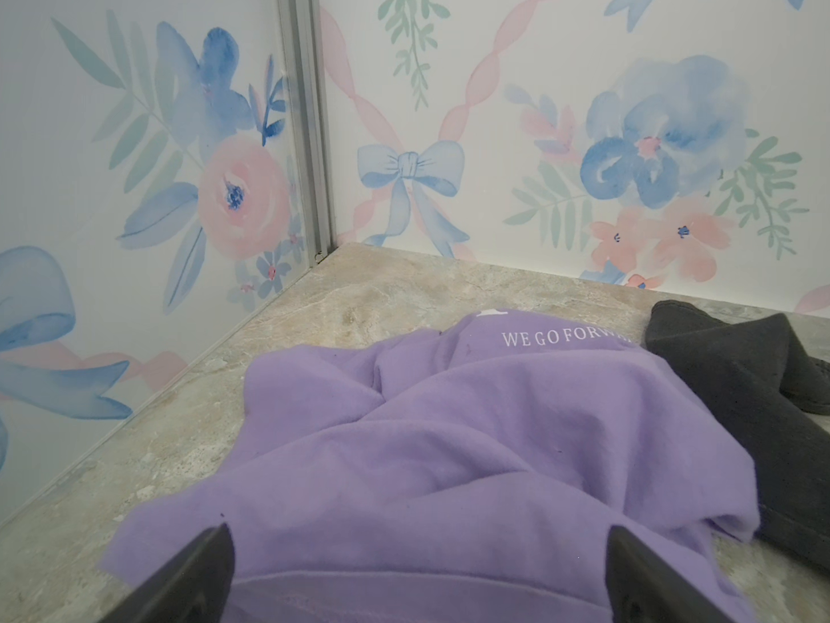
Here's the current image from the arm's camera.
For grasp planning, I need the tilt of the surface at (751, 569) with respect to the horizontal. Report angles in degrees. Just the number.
0
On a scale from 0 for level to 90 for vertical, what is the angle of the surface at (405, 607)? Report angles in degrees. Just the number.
44
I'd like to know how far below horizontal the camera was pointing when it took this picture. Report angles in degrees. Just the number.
31
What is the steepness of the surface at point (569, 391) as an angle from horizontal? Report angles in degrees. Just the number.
33
